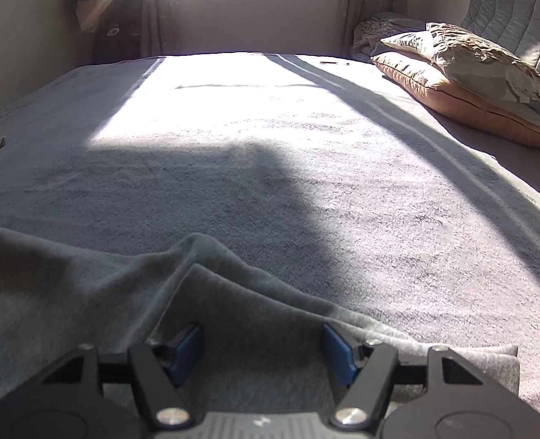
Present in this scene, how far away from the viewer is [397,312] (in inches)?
7.46

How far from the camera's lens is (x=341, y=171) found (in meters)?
0.34

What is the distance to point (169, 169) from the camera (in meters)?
0.35

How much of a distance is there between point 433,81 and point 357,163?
0.39 m

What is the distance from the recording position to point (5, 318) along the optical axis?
152mm

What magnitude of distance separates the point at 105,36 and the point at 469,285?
8.377 feet

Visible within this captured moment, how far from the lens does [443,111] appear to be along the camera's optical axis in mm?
573

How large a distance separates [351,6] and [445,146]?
6.527 feet

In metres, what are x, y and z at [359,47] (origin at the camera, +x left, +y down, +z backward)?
(-0.591, -1.161, -1.734)

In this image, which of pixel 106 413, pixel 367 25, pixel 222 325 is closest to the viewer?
pixel 106 413

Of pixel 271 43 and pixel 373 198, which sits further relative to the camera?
pixel 271 43

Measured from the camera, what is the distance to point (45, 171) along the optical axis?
1.178ft

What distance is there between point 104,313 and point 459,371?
0.19 m

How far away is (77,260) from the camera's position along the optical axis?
0.611ft

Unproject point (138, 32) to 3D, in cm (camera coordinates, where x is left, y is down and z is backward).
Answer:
(100.0, -150.3, -189.4)

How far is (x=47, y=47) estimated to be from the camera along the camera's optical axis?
1.47 m

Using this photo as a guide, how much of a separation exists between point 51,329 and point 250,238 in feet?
0.56

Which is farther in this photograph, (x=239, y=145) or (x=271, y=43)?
(x=271, y=43)

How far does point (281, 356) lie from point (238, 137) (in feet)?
1.13

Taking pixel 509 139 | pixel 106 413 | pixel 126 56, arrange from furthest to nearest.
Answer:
pixel 126 56, pixel 509 139, pixel 106 413

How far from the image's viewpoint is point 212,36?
2.06 meters

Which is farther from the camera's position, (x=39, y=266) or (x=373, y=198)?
(x=373, y=198)

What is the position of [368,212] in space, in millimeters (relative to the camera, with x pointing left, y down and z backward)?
(-97, -8, -287)
